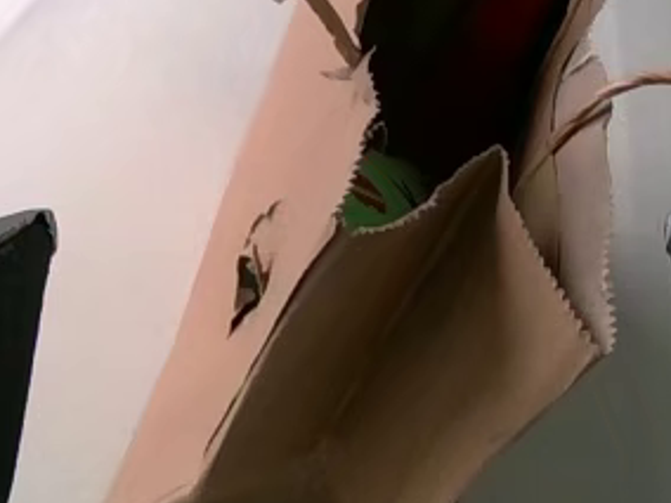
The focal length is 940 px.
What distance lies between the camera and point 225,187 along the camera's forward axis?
35.4 centimetres

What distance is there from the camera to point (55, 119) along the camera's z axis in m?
0.360

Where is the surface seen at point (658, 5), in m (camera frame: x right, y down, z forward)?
(0.171, -0.131, 0.501)

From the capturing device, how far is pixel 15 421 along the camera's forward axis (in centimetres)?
9.0

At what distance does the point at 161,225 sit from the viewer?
33.6 cm

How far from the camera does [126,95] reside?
1.241 feet

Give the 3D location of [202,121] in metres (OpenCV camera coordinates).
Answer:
(-0.054, -0.052, 0.377)

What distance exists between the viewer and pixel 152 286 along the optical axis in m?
0.317

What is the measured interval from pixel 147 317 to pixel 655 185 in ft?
0.730

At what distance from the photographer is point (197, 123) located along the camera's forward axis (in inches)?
14.76

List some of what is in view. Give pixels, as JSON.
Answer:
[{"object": "red plush chili", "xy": [487, 53]}]

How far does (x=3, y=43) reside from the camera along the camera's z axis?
0.382 meters
